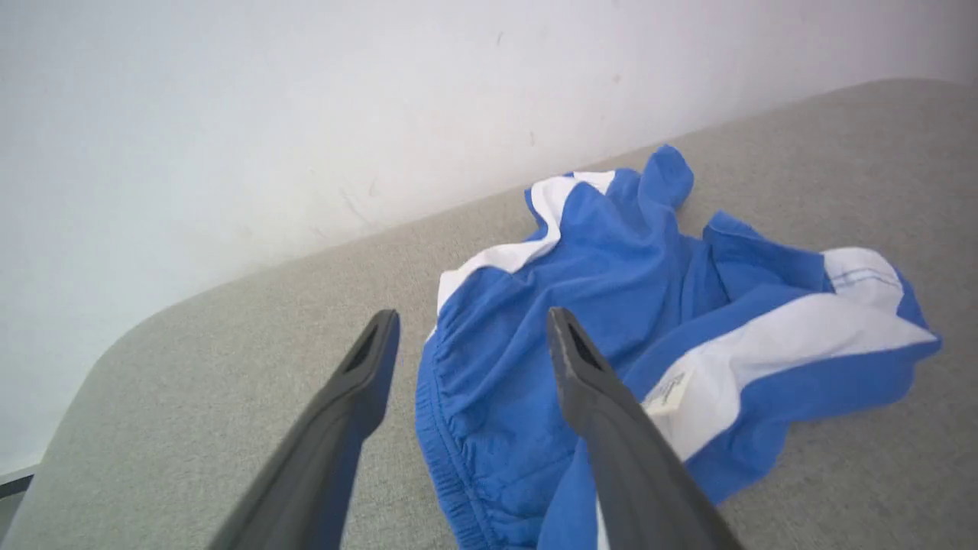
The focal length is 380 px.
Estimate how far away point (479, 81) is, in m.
0.46
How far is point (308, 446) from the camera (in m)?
0.06
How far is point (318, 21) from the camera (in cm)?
37.7
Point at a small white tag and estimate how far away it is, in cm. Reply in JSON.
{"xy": [663, 399], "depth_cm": 16.3}
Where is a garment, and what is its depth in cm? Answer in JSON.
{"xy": [785, 325], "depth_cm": 16.5}
